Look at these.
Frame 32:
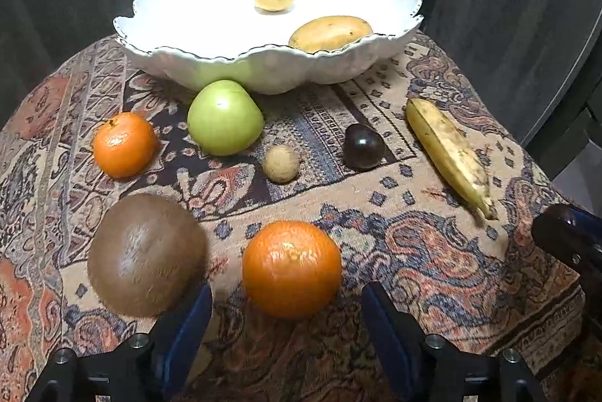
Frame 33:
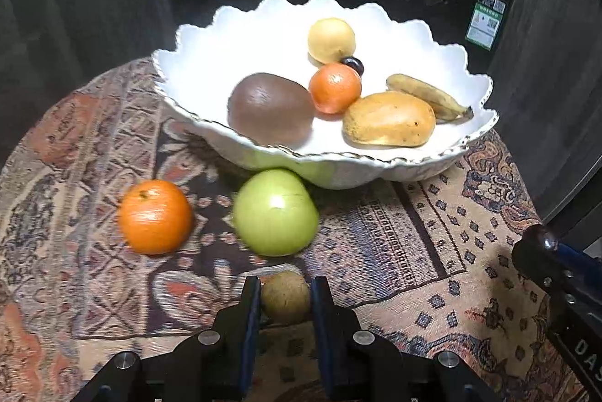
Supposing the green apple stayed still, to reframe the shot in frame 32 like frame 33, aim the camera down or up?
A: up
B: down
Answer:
A
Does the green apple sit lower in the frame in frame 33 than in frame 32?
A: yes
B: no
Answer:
A
